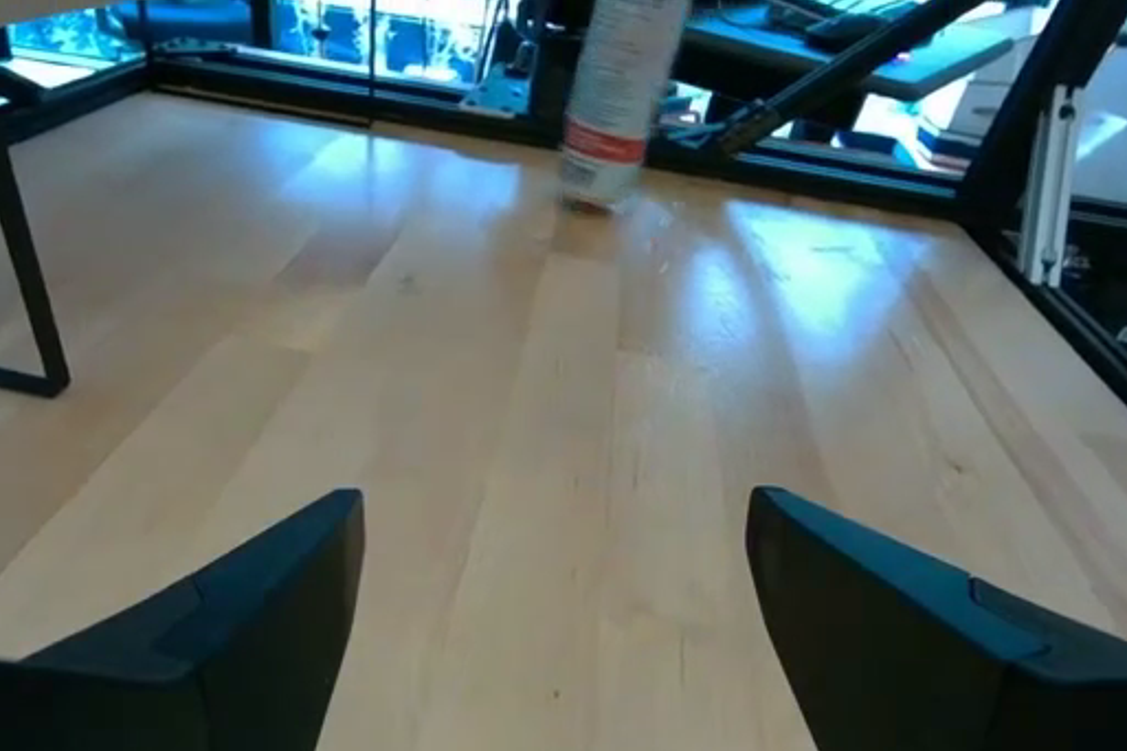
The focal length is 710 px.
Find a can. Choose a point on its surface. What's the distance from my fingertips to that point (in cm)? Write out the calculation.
Where the fingertips would meet: pixel (547, 518), depth ≈ 11.0 cm
Can: pixel (589, 174), depth ≈ 49.0 cm
Ahead = object depth − fingertip depth = 49.0 − 11.0 = 38.0 cm
Right of the fingertips ≈ 6.5 cm
Down from the fingertips ≈ -17.1 cm
Total distance = √(ahead² + right² + down²) = √(38.0² + 6.5² + (-17.1)²) = 42.2 cm
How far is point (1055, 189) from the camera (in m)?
0.51
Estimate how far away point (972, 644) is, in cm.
6.2
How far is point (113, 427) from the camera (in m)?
0.28
